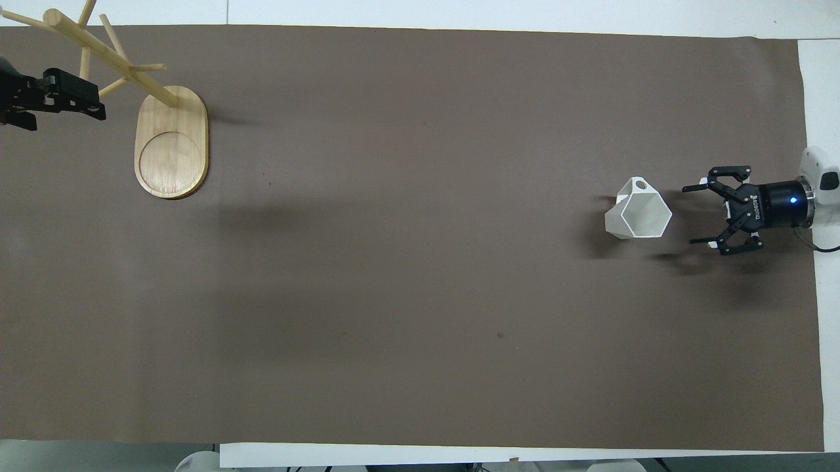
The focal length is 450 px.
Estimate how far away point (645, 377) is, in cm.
83.3
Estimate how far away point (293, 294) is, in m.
0.84
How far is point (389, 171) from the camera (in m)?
0.86
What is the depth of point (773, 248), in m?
0.85
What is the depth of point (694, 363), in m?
0.84
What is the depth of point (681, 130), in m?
0.87
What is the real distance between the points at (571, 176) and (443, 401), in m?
0.49
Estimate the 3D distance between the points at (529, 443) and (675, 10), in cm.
89.3
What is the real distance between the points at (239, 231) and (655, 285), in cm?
79.4
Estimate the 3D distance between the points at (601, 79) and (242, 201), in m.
0.74
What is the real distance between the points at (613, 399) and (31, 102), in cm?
96.7
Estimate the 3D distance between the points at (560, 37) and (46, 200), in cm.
104.2
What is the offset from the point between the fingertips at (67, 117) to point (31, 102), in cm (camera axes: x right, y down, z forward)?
2.5, 0.5, -8.2
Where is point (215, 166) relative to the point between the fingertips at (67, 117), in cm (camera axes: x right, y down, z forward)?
6.4, 1.9, 27.5
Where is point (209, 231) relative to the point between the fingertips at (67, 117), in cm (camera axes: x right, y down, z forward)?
5.6, 14.3, 26.7
